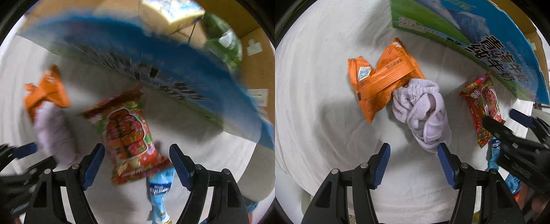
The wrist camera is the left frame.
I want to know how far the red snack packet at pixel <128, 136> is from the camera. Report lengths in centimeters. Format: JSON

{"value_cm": 11.2}

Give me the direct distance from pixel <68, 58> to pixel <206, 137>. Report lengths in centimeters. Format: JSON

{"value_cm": 22.3}

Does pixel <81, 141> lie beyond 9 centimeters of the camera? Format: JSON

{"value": true}

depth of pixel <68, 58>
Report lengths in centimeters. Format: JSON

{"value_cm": 11.2}

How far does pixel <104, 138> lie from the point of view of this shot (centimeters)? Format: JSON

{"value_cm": 11.4}

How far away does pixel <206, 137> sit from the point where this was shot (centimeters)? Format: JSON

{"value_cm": 11.5}

